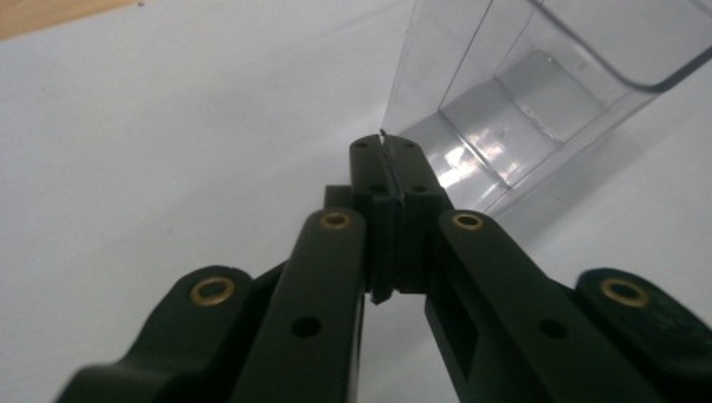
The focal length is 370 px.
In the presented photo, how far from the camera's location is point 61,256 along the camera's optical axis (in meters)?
0.14

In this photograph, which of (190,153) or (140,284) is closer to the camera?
(140,284)

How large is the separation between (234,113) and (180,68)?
0.04 metres

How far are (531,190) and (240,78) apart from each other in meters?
0.15

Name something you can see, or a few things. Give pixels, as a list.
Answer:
- transparent box (539, 93)

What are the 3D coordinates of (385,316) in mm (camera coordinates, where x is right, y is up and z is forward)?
(11, -45, 143)

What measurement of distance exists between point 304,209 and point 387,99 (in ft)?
0.24

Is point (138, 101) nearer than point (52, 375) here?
No

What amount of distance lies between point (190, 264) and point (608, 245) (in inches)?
7.19

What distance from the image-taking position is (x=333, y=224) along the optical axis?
8.3cm

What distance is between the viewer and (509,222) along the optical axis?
0.17 metres

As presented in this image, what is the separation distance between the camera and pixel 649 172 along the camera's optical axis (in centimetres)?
18.5

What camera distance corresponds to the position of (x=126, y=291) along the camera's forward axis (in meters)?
0.14

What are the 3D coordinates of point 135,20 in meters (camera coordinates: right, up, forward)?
(-0.115, 0.094, 0.188)

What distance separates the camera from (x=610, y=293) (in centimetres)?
6.2

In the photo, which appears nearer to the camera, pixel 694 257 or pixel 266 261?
pixel 266 261

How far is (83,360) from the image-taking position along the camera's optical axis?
12.6 centimetres

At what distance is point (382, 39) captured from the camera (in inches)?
7.93
